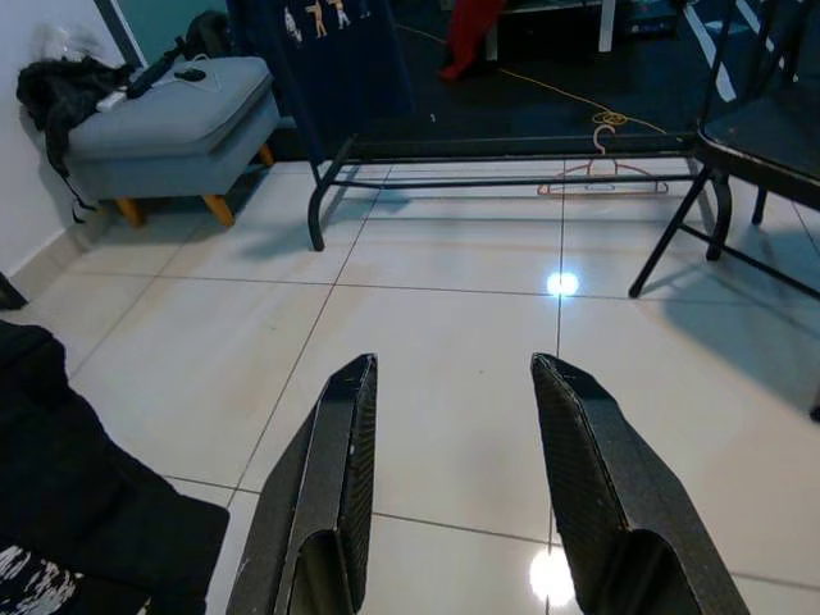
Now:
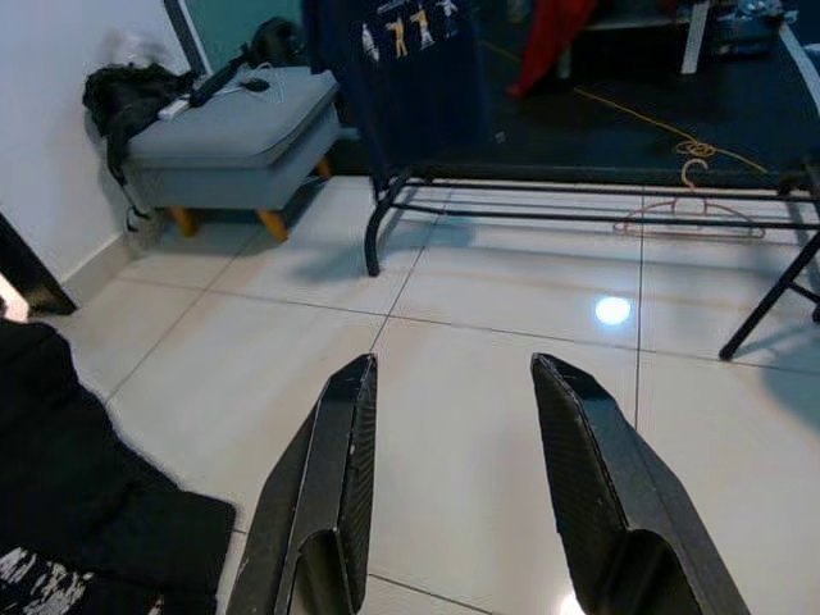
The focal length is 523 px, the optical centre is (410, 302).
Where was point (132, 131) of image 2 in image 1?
[70, 124]
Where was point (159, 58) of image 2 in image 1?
[93, 51]
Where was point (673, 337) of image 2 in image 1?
[589, 282]
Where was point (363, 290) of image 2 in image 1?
[309, 263]
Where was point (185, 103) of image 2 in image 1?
[122, 94]
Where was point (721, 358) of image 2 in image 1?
[630, 296]
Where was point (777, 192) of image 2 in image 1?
[678, 151]
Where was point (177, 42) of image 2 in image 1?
[110, 37]
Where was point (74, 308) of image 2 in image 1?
[25, 302]
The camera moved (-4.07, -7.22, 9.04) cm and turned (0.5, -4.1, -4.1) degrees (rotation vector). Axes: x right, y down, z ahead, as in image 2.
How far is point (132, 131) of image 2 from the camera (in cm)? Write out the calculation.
Same point in image 1: (70, 124)
Lens distortion: small
Without the rotation = (70, 124) rotated by (-0.5, 4.1, 4.1) degrees = (134, 115)
Shift in y = 115 - 131 = -16 px
Pixels from centre = 115 - 302 = -187 px
Depth = (focal length * move down - pixels from centre * move ahead) / shift = (523 * (-7.22) - (-187) * 9.04) / (-16) = (-3776.06 - (-1690.48)) / (-16) = -2085.58 / (-16) = 130.3 cm
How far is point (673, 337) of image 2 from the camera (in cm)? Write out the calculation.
Same point in image 1: (589, 282)
Lens distortion: small
Without the rotation = (589, 282) rotated by (-0.5, 4.1, 4.1) degrees = (633, 301)
Shift in x = 633 - 673 = -40 px
Pixels from centre = 633 - 410 = 223 px
Depth = (focal length * move right - pixels from centre * move ahead) / shift = (523 * (-4.07) - 223 * 9.04) / (-40) = (-2128.61 - 2015.92) / (-40) = -4144.53 / (-40) = 103.6 cm
